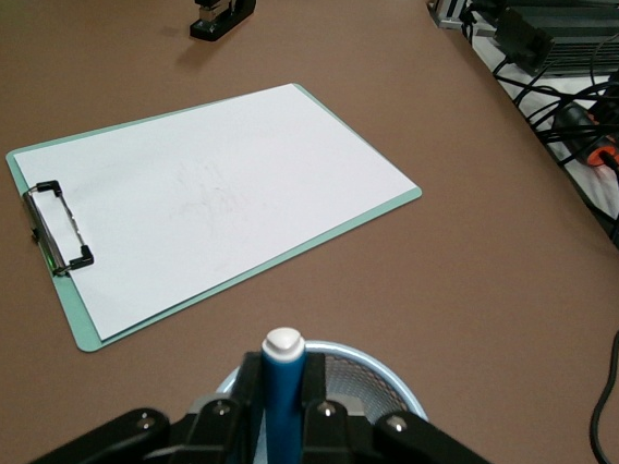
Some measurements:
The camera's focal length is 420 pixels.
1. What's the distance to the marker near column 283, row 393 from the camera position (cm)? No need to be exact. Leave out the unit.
14
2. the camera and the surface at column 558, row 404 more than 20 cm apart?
Yes.
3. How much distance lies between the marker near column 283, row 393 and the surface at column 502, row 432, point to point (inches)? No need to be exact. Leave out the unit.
7
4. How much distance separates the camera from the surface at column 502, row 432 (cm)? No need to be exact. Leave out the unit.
26
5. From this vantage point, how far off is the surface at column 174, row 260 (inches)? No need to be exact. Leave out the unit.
12
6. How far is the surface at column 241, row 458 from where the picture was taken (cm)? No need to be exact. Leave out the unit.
12
